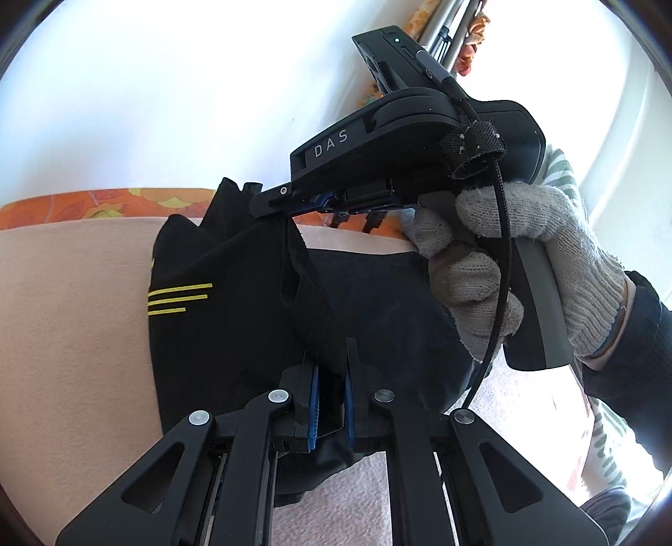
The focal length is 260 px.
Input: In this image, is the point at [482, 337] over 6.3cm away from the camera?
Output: Yes.
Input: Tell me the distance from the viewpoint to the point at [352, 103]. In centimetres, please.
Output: 30.7cm.
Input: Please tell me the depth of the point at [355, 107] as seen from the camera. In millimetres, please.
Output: 313mm.
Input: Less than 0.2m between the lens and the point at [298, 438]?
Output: Yes.
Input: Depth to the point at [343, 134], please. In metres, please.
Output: 0.115m.
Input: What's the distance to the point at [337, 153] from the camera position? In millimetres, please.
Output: 117mm.
